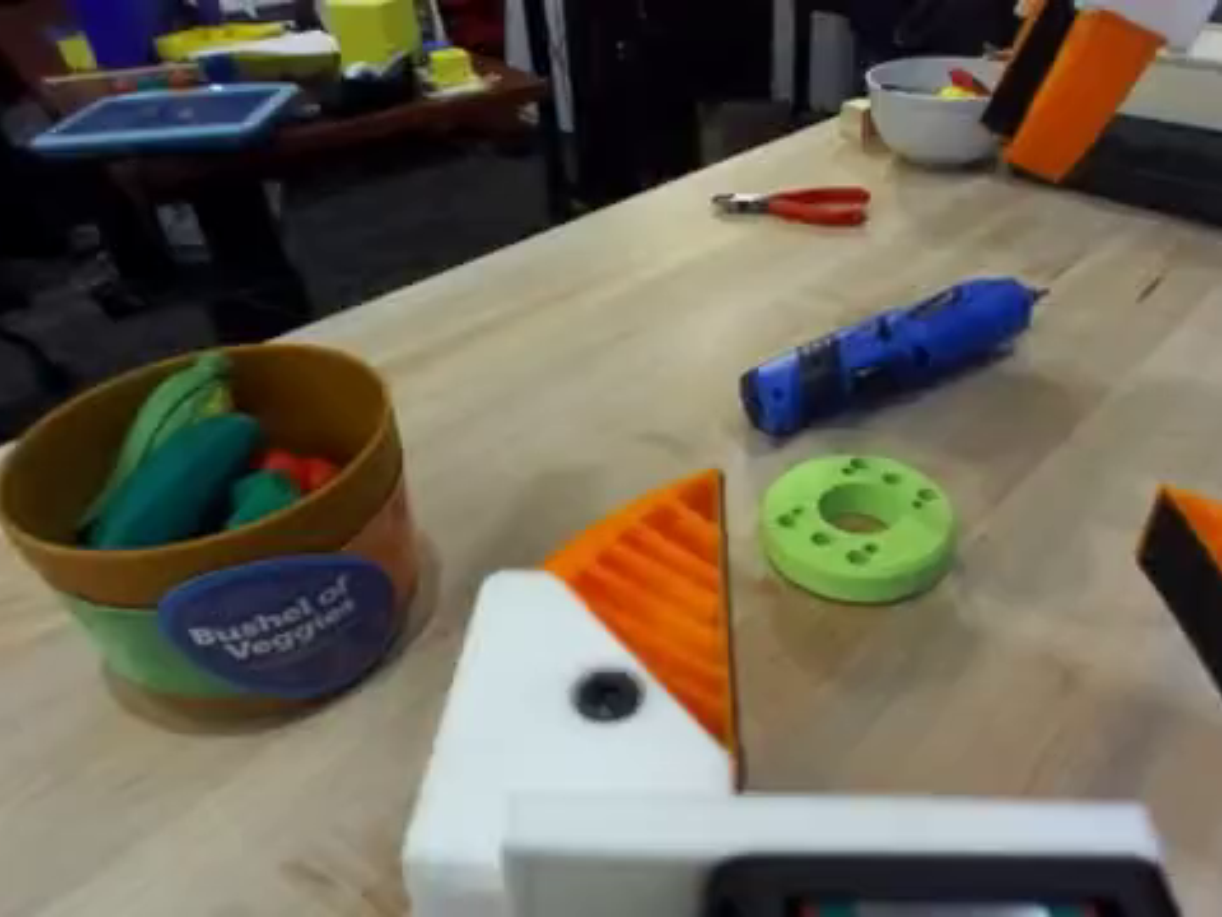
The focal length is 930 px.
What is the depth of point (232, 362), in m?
0.403
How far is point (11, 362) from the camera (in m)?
2.452
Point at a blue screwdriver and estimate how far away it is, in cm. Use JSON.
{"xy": [894, 357], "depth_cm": 52.4}
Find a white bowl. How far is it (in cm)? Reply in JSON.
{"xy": [948, 113], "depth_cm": 80.7}
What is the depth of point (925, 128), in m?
0.823
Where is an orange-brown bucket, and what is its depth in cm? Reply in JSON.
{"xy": [204, 551], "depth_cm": 30.1}
